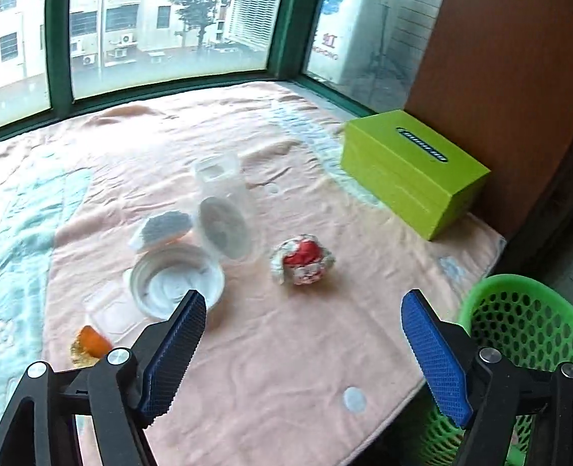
[request] How far would I have to move to get from the point at (410, 7) to the point at (208, 138) in a straight line? (Unit: centimetres) Answer in JSON.
[reply] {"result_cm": 104.6}
[request] the depth at the point at (104, 124)? (Unit: centimetres) Answer in JSON.
[reply] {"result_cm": 51.1}
[request] the camera and the point at (388, 71) more than 69 cm apart? Answer in JSON.
[reply] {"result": true}
[request] Estimate the camera's range to the point at (208, 138). (Unit: centimetres) Answer in JSON.
[reply] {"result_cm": 52.4}
[request] How much extra distance from the camera does the point at (410, 7) have compared with the point at (451, 372)? (Unit: centimetres) Answer in JSON.
[reply] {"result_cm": 85.8}
